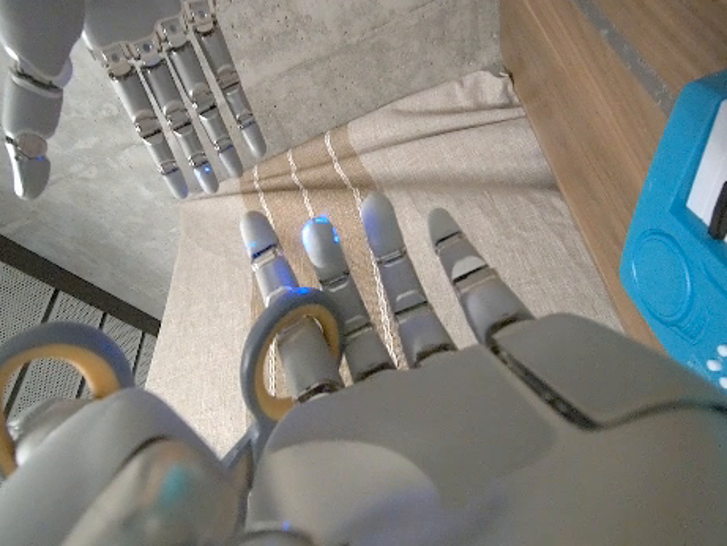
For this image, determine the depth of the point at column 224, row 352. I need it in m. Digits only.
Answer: 0.657
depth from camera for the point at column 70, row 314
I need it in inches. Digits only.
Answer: 47.4
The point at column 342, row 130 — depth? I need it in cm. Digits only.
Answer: 83.7
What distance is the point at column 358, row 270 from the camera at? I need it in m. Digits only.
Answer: 0.649
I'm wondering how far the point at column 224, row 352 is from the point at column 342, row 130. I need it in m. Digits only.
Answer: 0.534
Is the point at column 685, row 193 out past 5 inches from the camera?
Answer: yep
